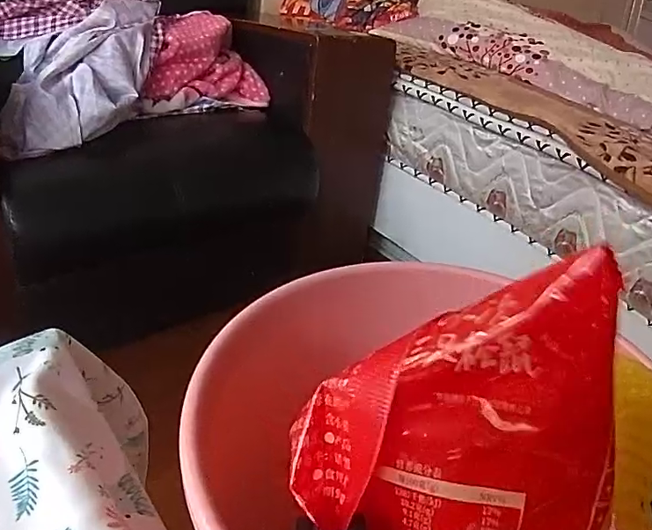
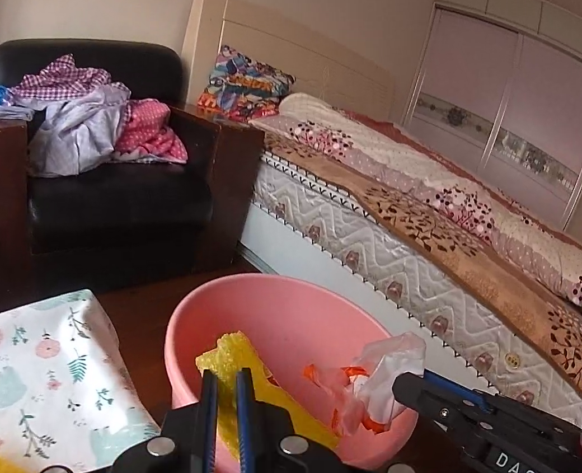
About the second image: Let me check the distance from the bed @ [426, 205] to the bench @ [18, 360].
Looks like 108.6 cm.
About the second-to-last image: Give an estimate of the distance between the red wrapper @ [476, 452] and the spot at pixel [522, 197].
They're about 85.2 cm apart.
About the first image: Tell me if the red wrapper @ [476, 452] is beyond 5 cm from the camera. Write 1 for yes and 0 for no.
1
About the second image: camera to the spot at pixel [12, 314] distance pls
It's roughly 22.1 cm from the lens.
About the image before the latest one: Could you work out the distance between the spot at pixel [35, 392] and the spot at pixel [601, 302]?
Roughly 21.9 cm.
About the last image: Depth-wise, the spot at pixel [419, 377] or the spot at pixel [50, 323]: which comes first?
The spot at pixel [419, 377] is closest.
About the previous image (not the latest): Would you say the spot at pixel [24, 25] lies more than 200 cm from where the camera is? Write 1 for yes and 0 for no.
0
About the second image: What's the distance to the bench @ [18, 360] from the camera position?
The depth is 19.8 cm.
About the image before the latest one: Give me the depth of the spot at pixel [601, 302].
Close to 10.1 cm.
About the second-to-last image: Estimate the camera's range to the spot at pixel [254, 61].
Depth: 108.9 cm.
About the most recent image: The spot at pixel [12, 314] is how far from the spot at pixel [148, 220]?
About 72.0 cm, straight-line.
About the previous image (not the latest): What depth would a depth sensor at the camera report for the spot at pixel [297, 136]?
It's 101.5 cm away.
